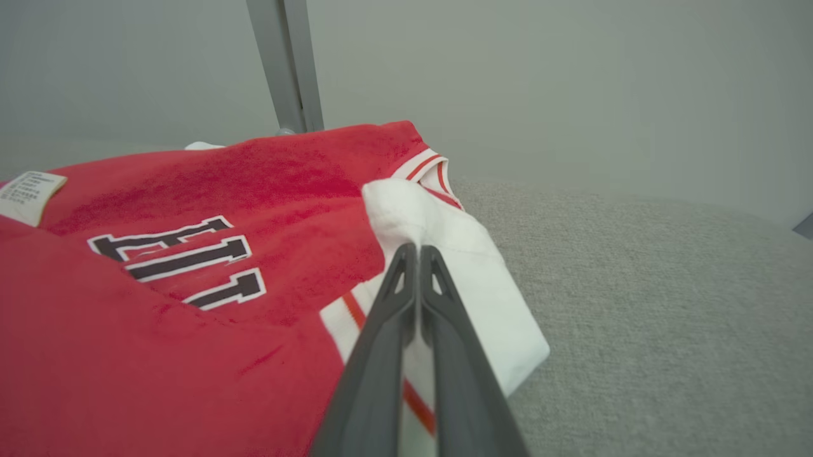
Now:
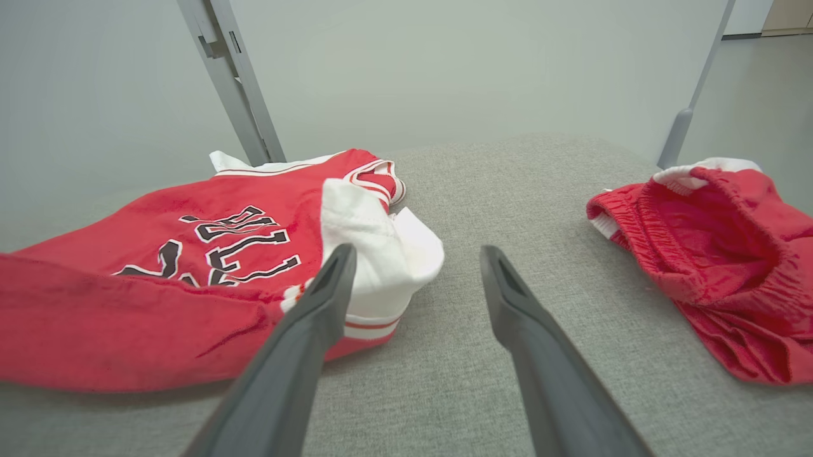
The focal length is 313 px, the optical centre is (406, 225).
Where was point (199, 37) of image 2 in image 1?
out of view
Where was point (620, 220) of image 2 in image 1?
out of view
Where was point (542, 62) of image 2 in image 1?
[715, 78]
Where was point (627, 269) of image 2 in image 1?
out of view
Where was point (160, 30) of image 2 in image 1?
out of view
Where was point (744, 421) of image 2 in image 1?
out of view
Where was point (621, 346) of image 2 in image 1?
out of view
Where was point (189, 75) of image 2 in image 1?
out of view
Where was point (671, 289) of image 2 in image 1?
out of view
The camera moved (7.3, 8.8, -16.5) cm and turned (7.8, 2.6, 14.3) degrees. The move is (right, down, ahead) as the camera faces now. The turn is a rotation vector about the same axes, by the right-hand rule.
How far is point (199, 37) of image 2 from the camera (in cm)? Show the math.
Same point in image 1: out of view, so can't triangulate
Estimated depth ≈ 51.8 cm
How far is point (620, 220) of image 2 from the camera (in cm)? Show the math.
Same point in image 1: out of view, so can't triangulate
Estimated depth ≈ 19.1 cm
